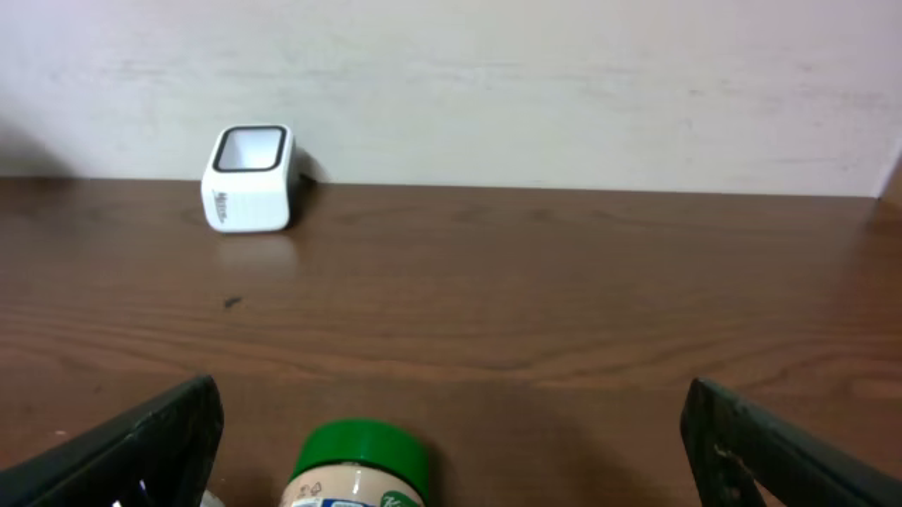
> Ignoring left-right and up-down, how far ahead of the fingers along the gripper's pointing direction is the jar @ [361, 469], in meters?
0.065 m ahead.
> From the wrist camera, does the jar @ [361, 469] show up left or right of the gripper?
Confirmed: left.
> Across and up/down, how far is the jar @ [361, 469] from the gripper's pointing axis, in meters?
It's 0.036 m left and 0.093 m down.
